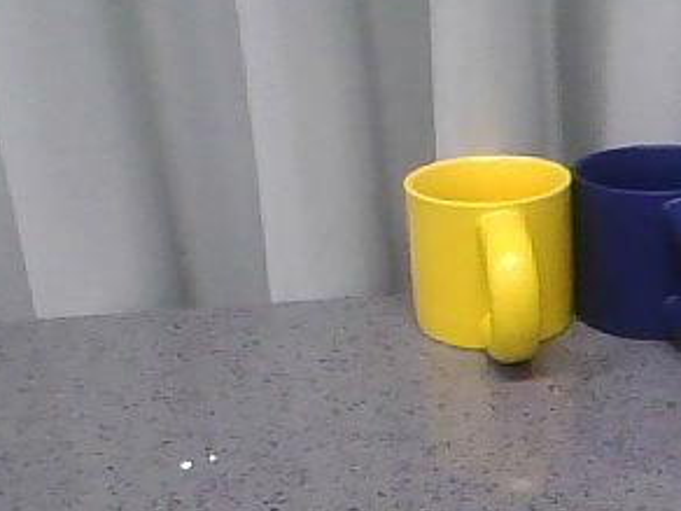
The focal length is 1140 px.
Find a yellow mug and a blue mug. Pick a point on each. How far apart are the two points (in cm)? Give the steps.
Yellow mug: pixel (490, 215), depth ≈ 56.9 cm
Blue mug: pixel (651, 204), depth ≈ 56.9 cm
Offset in the image plane ≈ 8.0 cm
Depth offset = 56.9 - 56.9 = 0.0 cm
Straight-line distance = sqrt(offset in the image plane^2 + depth offset^2) = sqrt(8.0^2 + 0.0^2) = 8.0 cm
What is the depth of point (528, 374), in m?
0.576
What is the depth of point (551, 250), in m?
0.593
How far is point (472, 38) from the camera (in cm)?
62.3
